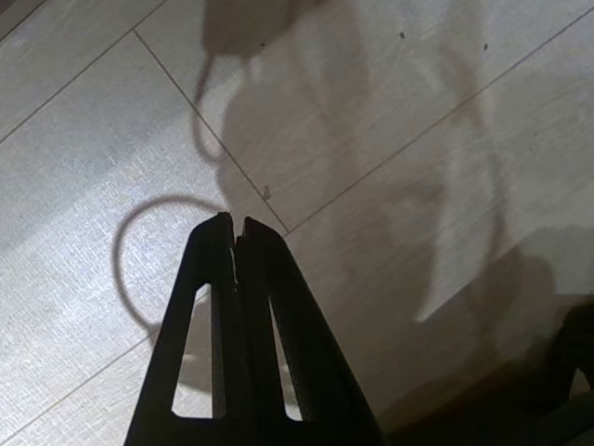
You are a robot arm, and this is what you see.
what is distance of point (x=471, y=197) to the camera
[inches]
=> 20.2 inches
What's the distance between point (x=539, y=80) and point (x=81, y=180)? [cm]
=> 35.6 centimetres
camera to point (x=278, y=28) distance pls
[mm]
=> 460 millimetres
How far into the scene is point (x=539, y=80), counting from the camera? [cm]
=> 50.1 centimetres
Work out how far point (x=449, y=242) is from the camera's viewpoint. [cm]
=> 51.9 centimetres
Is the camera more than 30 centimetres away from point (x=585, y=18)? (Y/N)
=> Y
